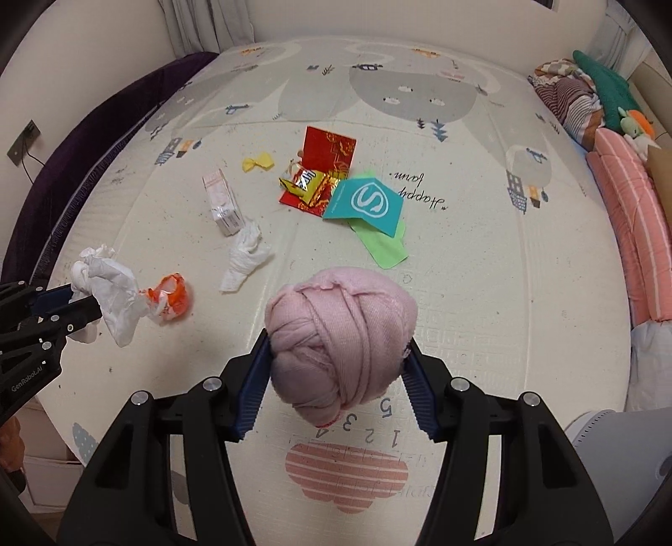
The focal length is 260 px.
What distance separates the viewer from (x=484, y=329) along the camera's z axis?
324mm

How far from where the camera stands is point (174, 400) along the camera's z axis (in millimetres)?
67

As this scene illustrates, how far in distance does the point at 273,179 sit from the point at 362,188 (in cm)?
16.8

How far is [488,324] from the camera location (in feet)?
1.069

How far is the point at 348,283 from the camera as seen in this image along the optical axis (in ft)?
0.331

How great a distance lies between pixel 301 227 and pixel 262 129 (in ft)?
0.984

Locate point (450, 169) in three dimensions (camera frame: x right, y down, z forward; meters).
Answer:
(0.219, -0.194, 0.436)

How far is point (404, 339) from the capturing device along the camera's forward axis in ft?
0.316

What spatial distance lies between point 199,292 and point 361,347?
35.5 cm

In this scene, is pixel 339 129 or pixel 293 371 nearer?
pixel 293 371

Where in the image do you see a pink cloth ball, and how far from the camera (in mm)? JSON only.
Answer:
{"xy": [340, 336], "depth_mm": 91}

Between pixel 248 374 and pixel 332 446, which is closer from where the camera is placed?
pixel 248 374

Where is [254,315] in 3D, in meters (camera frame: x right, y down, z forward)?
(-0.115, 0.064, 0.349)

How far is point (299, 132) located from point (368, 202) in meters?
0.255

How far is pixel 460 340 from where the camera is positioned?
0.321 metres

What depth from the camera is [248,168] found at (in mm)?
459

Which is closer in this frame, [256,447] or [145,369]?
[256,447]

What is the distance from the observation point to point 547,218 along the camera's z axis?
15.39 inches
